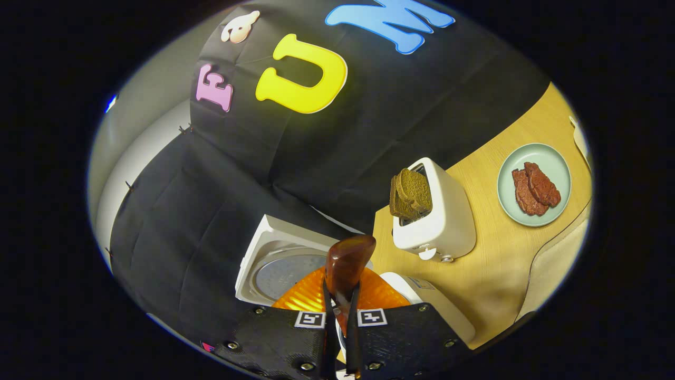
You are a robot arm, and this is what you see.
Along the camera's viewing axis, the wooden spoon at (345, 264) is 3.5 inches out.
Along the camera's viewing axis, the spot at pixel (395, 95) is 15.5 inches out.
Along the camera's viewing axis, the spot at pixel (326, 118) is 20.1 inches out.
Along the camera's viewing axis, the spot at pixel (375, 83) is 15.1 inches out.
